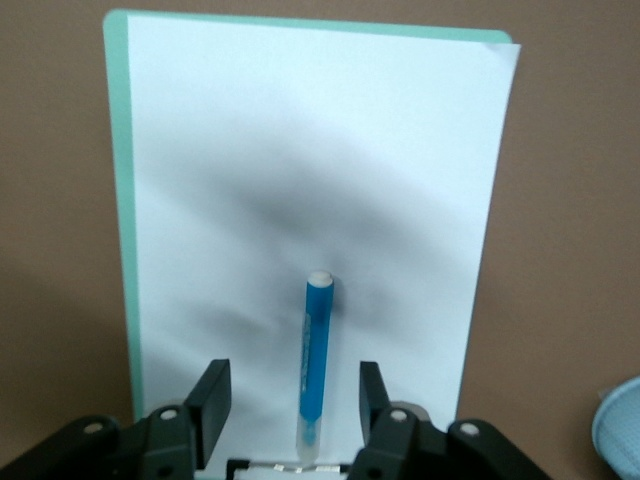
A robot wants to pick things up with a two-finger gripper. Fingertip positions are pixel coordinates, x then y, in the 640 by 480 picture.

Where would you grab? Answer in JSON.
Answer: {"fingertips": [[284, 371], [342, 374]]}

